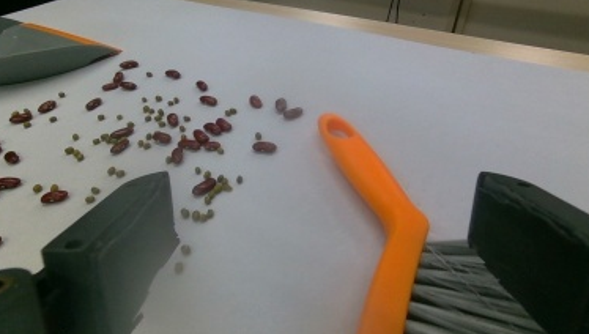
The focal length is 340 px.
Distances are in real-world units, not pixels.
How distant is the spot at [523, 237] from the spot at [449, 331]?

around 8.2 centimetres

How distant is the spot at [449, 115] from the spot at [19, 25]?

around 49.9 centimetres

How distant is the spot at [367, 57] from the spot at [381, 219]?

around 21.1 centimetres

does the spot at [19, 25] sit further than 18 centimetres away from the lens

yes

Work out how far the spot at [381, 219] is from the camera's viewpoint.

around 17.7 centimetres

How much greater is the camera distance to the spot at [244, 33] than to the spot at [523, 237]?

around 32.1 centimetres

